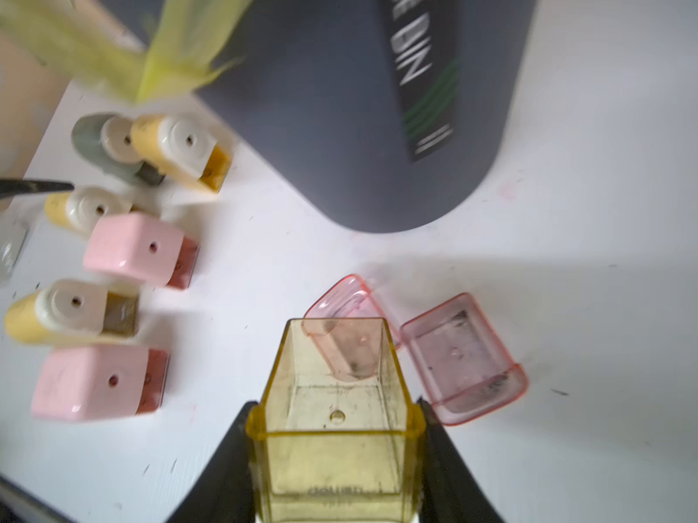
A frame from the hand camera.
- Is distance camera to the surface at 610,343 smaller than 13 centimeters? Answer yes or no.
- No
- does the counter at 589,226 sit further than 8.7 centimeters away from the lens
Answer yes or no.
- Yes
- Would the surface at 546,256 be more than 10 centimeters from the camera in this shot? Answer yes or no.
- Yes
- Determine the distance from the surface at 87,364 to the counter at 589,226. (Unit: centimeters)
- Approximately 37.6 centimeters.
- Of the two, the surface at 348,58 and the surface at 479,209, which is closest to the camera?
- The surface at 348,58, by the look of it.
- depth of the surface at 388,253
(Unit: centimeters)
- It's roughly 24.4 centimeters from the lens.
